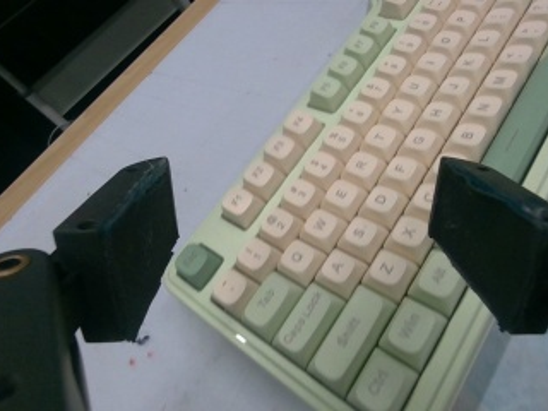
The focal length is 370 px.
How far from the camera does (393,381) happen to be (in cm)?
12.9

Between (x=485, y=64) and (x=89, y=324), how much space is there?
21.1 cm

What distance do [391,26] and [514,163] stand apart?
124mm

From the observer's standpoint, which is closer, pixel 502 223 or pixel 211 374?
pixel 502 223

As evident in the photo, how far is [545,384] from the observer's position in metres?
0.13

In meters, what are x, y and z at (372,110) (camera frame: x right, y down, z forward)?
(0.053, -0.051, 0.197)

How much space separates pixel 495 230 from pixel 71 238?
8.8 centimetres

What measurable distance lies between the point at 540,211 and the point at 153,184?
85mm

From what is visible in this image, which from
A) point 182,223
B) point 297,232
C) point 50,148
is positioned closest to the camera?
point 297,232

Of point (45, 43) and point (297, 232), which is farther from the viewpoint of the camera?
point (45, 43)

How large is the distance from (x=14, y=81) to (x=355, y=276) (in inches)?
63.13

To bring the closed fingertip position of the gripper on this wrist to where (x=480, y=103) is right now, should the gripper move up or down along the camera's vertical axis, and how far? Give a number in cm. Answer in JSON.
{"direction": "up", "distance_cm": 4.5}

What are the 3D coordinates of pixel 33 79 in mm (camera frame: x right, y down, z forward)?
(-891, -467, 1395)

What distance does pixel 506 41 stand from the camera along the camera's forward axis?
197 millimetres

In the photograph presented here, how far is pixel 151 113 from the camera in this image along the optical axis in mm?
354

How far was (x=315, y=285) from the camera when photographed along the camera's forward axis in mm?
161

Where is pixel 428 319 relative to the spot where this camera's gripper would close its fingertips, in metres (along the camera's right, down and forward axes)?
(0.049, 0.047, 0.028)

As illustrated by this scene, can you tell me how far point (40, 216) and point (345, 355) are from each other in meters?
0.31

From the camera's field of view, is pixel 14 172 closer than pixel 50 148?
No

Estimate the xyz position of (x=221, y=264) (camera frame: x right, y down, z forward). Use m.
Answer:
(-0.026, 0.030, 0.188)

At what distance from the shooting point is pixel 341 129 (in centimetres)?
19.6

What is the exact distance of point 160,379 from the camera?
0.653 ft

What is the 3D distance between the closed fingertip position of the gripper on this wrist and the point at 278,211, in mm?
76

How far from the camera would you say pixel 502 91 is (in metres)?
0.18

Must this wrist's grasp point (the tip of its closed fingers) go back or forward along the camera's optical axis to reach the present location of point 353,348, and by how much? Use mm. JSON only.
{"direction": "forward", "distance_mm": 32}

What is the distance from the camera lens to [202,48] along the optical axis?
38.6 centimetres

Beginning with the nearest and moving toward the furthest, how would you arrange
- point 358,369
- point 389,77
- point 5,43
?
point 358,369 < point 389,77 < point 5,43
